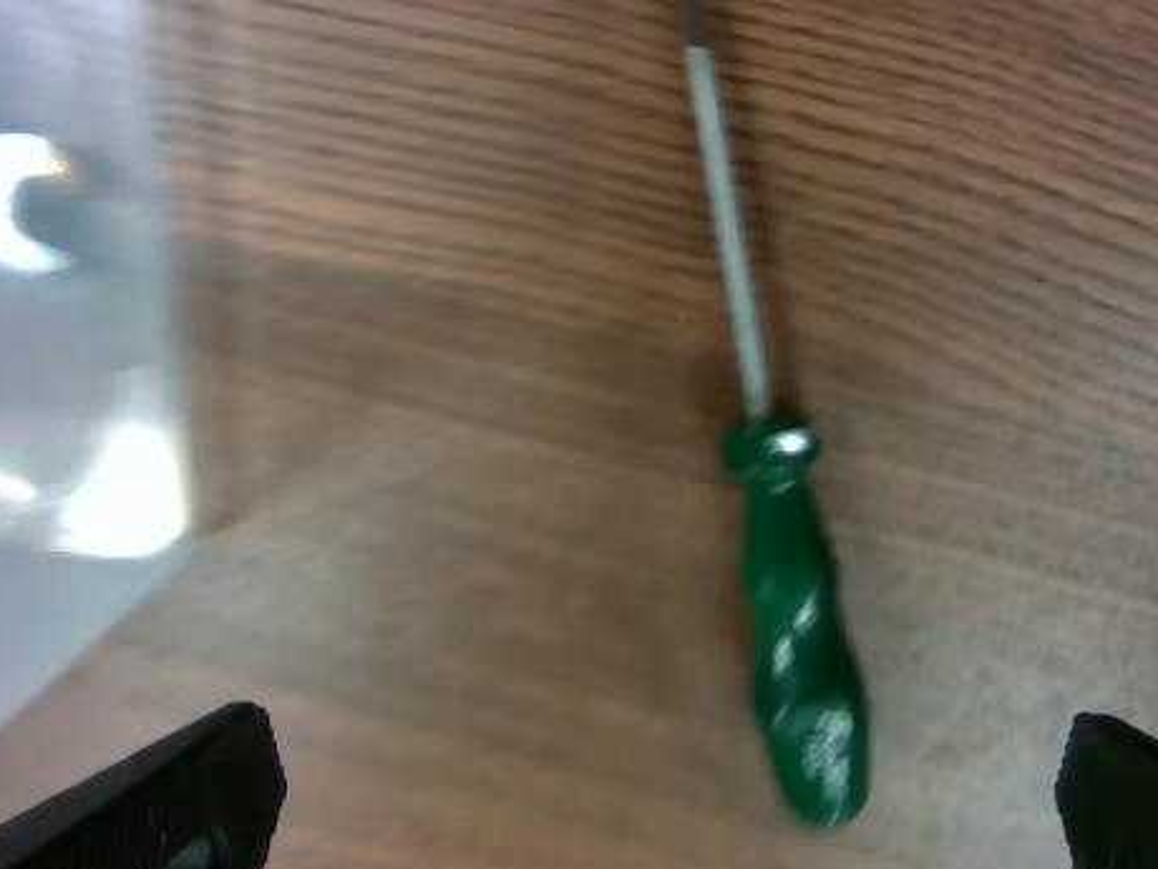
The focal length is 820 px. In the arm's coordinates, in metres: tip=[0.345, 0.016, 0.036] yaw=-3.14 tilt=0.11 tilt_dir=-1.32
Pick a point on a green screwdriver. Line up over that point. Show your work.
Green screwdriver: at (789, 641)
Where the gripper would land: (676, 562)
Gap right in the image: about 0.018 m
Gap up in the image: about -0.005 m
Image right, in the arm's axes = (cos(yaw), sin(yaw)) = (cos(-3.14), sin(-3.14)) = (-1.000, -0.002)
Image up, in the arm's axes = (-sin(yaw), cos(yaw)) = (0.002, -1.000)
Move = gap right * image right + gap up * image up = 0.018 * (-1.000, -0.002) + (-0.005) * (0.002, -1.000) = (-0.018, 0.005) m
Target = tip + move = (0.345, 0.016) + (-0.018, 0.005) = (0.327, 0.021) m
Distance to move = sqrt((-0.018)^2 + 0.005^2) = 0.019 m
Lined up before the move (within 0.02 m)? 0.019 < 0.02, so yes
